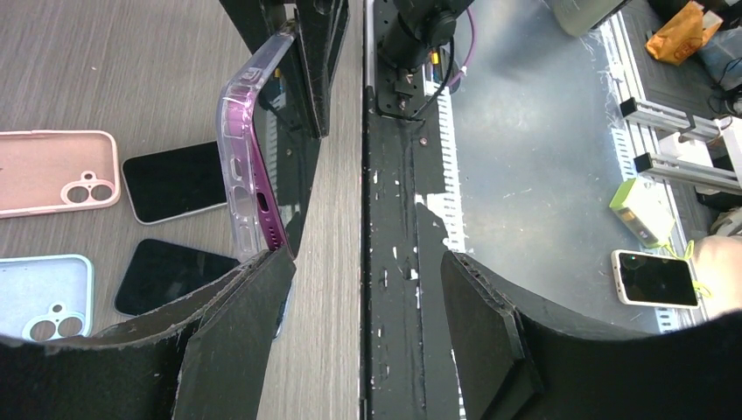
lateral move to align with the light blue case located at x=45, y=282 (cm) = left: 27
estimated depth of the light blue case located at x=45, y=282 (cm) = 31
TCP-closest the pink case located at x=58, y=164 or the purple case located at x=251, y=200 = purple case
